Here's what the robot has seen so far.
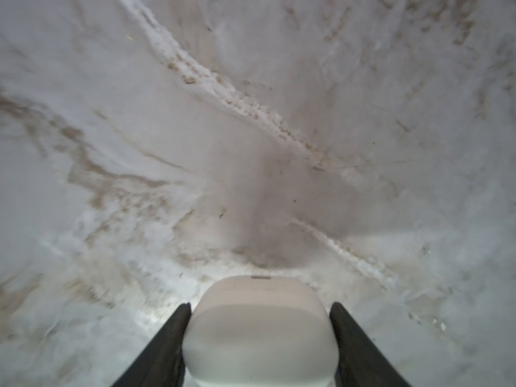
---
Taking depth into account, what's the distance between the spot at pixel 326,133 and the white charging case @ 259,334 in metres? 0.091
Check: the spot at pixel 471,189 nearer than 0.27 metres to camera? yes
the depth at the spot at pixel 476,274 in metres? 0.118
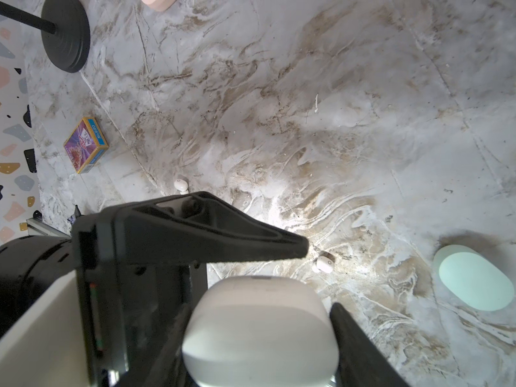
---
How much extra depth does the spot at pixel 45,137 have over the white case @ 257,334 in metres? 0.399
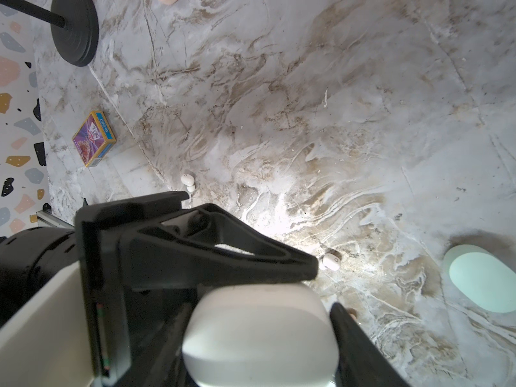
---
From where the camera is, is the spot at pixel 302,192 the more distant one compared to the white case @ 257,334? yes
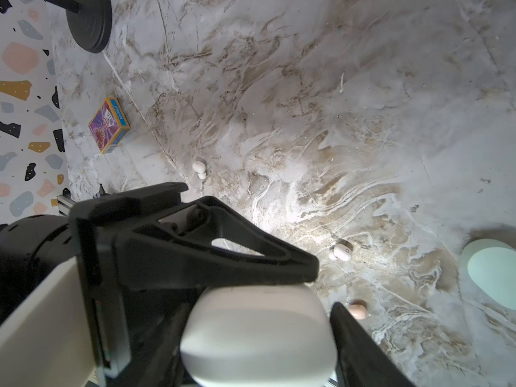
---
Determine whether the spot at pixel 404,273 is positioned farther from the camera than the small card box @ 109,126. no
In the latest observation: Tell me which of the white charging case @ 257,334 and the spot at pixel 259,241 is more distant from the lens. spot at pixel 259,241
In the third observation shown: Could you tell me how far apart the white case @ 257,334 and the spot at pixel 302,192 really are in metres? 0.210
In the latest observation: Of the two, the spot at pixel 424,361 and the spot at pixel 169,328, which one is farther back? spot at pixel 424,361
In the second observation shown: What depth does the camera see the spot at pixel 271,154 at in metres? 0.278
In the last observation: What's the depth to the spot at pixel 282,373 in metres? 0.075
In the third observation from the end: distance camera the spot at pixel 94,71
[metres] 0.380
